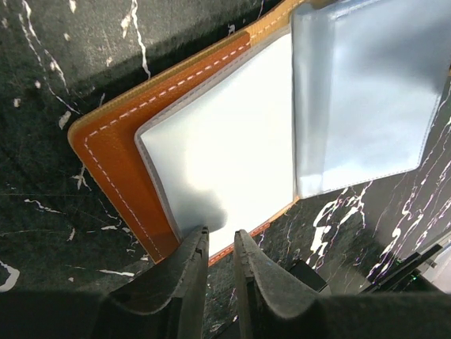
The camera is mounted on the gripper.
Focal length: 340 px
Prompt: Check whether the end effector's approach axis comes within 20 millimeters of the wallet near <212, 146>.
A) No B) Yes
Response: A

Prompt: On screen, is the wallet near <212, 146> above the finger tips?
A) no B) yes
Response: B

